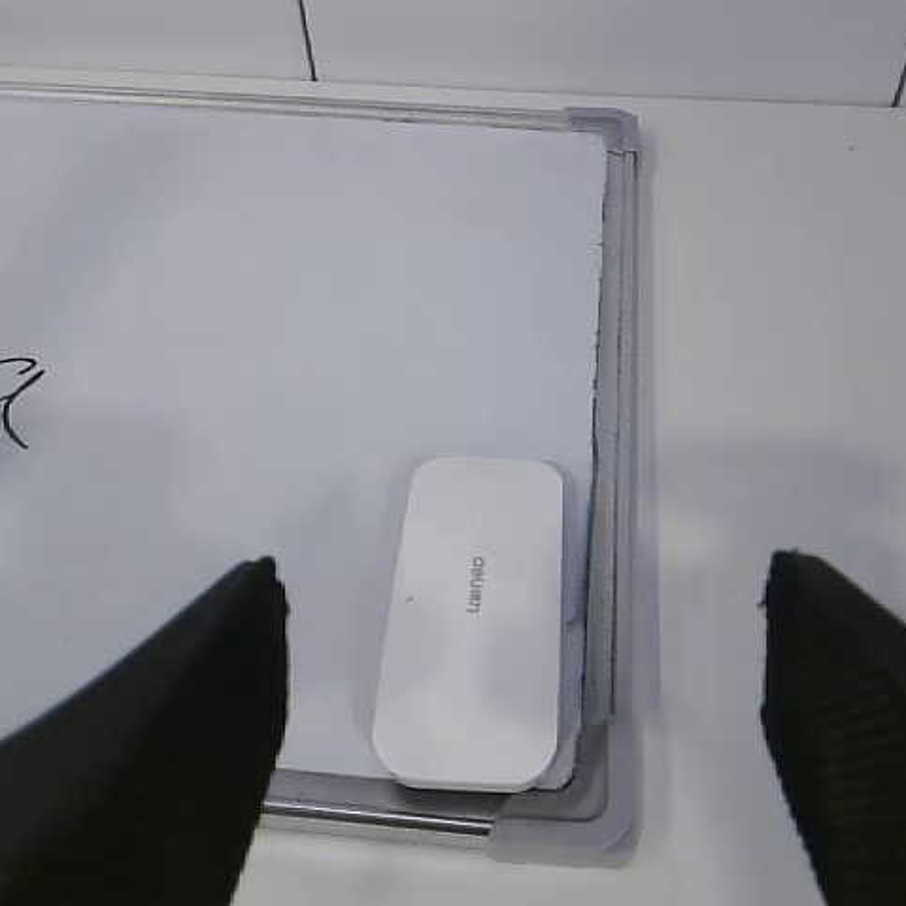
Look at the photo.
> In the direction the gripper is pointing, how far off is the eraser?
18.7 cm
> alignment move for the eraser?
1.5 cm left, 14.0 cm down
